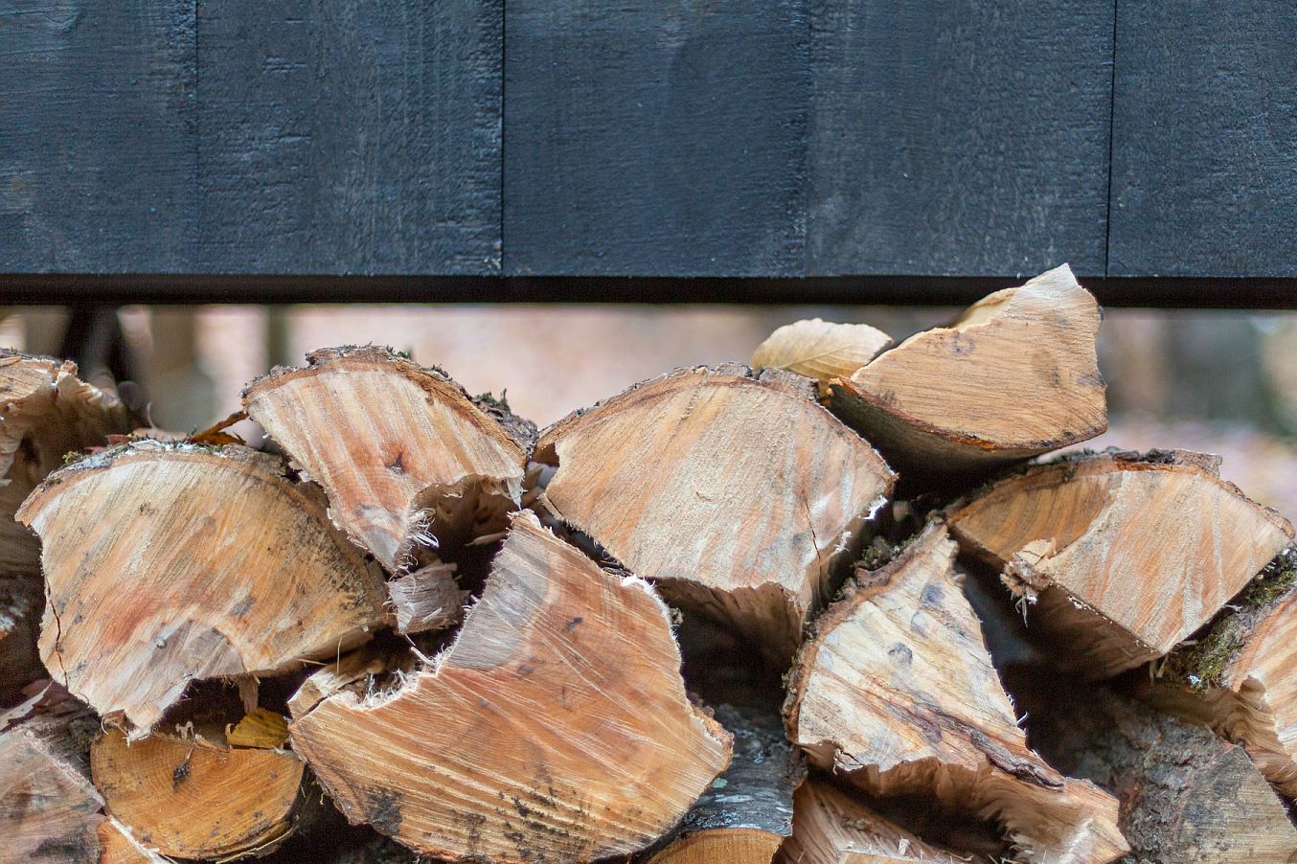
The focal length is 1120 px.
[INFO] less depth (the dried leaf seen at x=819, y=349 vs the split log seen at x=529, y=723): the split log
